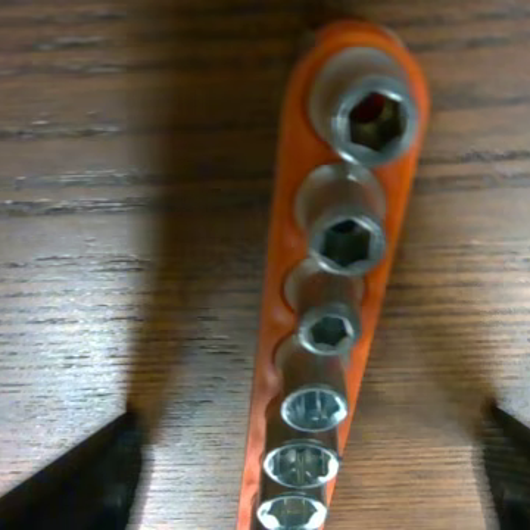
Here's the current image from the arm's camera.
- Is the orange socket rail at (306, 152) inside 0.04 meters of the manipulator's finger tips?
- no
